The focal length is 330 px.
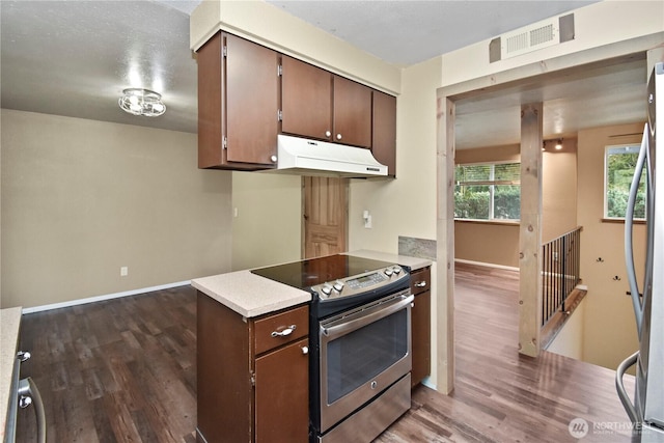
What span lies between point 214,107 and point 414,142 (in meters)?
1.52

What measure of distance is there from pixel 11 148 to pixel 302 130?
4.00 metres

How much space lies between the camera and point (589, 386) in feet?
8.25

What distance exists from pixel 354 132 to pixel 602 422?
2498mm

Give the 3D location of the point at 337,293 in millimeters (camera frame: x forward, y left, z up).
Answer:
(1719, -30, -373)

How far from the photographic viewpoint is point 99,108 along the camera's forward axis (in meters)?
3.79

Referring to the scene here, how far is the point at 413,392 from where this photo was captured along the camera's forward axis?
97.7 inches

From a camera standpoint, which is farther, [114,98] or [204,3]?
[114,98]

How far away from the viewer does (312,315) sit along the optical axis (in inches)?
64.7

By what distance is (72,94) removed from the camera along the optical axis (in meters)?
3.30

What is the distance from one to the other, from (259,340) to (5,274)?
4.27m

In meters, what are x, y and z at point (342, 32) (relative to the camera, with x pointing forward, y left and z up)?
(2.10, -0.07, 1.20)

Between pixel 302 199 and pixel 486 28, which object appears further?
pixel 302 199

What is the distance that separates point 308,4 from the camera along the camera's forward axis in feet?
5.91

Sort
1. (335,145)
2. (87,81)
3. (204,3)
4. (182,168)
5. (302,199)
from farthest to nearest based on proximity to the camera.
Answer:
(182,168) → (302,199) → (87,81) → (335,145) → (204,3)

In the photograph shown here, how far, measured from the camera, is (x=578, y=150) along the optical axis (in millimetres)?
5070

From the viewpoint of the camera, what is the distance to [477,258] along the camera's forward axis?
684 cm

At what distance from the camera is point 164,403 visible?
2.34 m

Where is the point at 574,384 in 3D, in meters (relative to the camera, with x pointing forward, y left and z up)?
(2.55, -1.88, -1.26)

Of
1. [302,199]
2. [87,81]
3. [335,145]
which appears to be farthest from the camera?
[302,199]

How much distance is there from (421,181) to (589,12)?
1.31m

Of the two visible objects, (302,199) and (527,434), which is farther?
(302,199)

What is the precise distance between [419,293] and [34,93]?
4089mm
